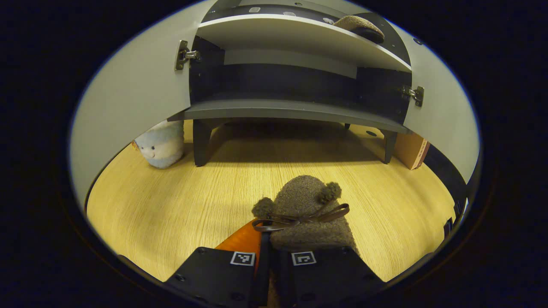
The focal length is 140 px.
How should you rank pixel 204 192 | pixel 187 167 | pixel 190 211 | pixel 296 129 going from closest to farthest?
pixel 190 211
pixel 204 192
pixel 187 167
pixel 296 129

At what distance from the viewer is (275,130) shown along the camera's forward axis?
42.6cm

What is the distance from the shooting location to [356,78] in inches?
14.64

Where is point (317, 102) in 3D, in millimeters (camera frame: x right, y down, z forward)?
(90, -123, 249)

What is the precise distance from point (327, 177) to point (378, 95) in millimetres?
349

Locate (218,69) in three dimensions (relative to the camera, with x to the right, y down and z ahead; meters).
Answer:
(-0.160, -0.283, 0.297)

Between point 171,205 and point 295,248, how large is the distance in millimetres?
209

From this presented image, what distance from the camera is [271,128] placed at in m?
0.438

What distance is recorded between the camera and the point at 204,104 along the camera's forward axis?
19.7 centimetres

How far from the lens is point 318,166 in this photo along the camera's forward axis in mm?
284

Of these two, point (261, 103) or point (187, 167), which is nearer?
point (261, 103)

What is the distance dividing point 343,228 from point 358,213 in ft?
0.436

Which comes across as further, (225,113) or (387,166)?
(387,166)

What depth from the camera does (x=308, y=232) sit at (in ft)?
0.286

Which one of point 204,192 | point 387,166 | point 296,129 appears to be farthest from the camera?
point 296,129

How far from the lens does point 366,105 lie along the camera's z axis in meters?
0.359

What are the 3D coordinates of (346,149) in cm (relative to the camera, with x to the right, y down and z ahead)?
(20.7, -2.0, 35.1)

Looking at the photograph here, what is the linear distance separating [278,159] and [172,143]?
23.5 cm

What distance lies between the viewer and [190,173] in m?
0.237

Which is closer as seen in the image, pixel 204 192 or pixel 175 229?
pixel 175 229

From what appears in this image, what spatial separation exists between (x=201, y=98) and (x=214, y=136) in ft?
0.491

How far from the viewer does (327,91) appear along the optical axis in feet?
1.321

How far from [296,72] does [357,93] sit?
24.5cm
